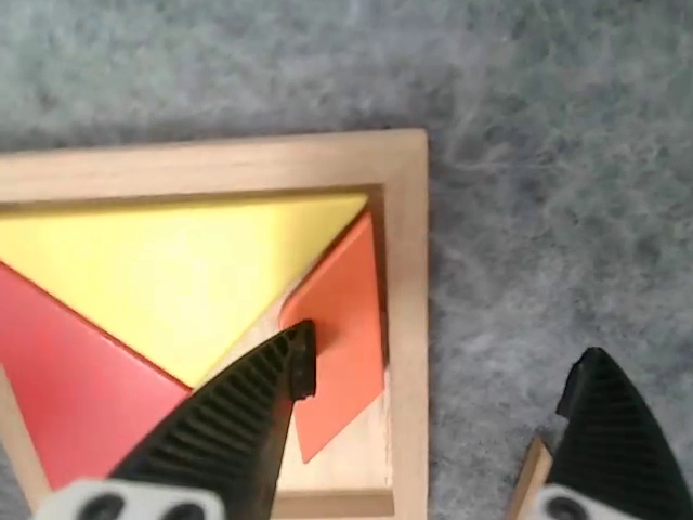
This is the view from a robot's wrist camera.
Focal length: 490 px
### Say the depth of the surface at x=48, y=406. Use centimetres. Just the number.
14.2

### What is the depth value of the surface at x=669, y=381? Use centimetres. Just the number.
13.6

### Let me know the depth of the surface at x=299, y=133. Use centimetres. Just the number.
11.6

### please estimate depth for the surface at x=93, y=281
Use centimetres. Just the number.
12.6

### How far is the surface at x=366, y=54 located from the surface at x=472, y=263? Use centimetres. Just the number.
5.7

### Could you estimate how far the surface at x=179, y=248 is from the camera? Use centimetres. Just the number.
12.2

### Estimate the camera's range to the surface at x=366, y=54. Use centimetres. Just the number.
10.9

